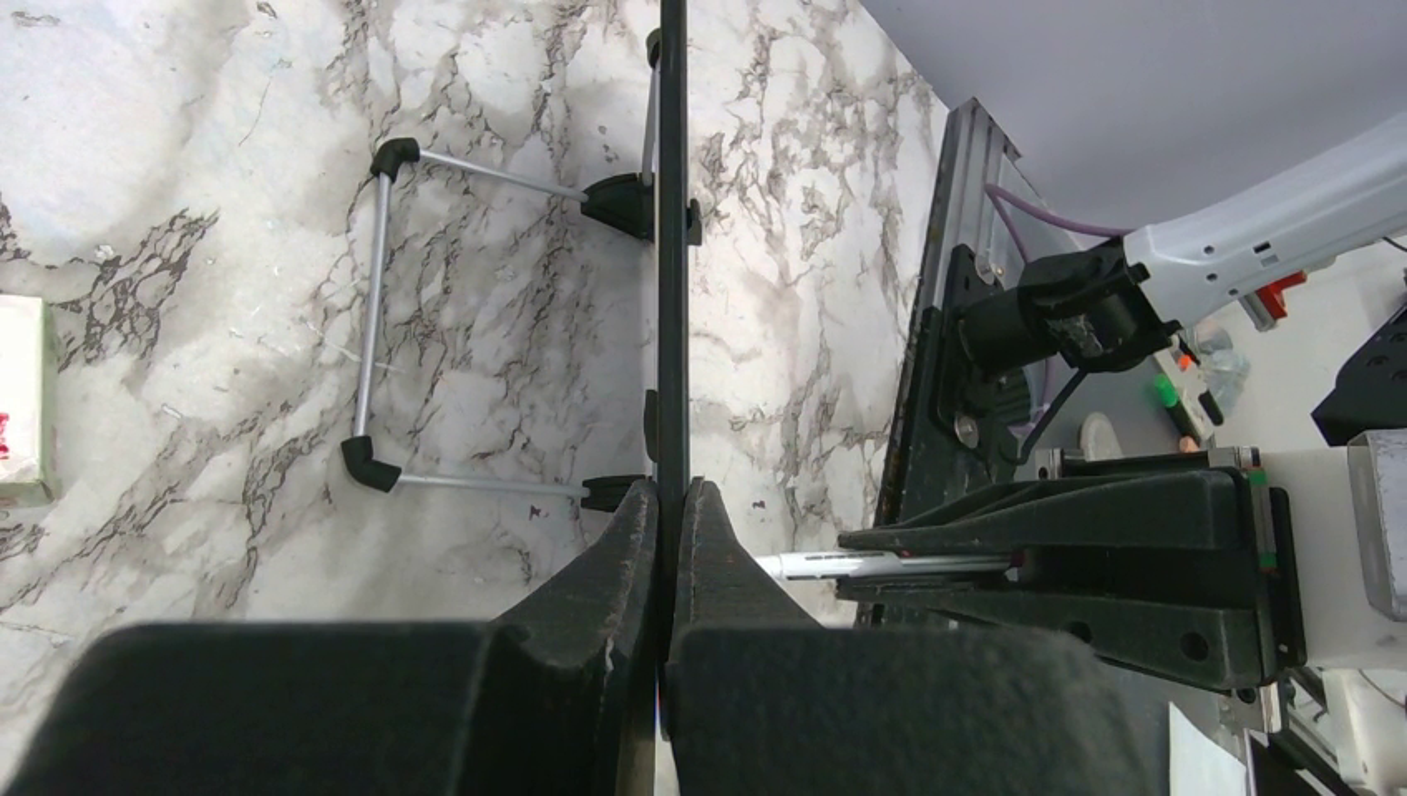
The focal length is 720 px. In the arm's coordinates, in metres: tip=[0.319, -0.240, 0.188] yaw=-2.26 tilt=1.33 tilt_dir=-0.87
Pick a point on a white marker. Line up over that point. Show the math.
White marker: at (847, 563)
Where the gripper would land: (418, 597)
Offset right in the picture ~ 0.116 m
Offset up in the picture ~ 0.009 m
Picture right, in the arm's axes = (cos(yaw), sin(yaw)) = (cos(-2.26), sin(-2.26)) = (-0.636, -0.772)
Picture up, in the arm's axes = (-sin(yaw), cos(yaw)) = (0.772, -0.636)
Move = offset right * picture right + offset up * picture up = 0.116 * (-0.636, -0.772) + 0.009 * (0.772, -0.636) = (-0.067, -0.095) m
Target = tip + move = (0.319, -0.240) + (-0.067, -0.095) = (0.252, -0.335) m
Length of the move = sqrt((-0.067)**2 + (-0.095)**2) = 0.116 m
Lined up already (within 0.02 m)? 0.116 >= 0.02, so no
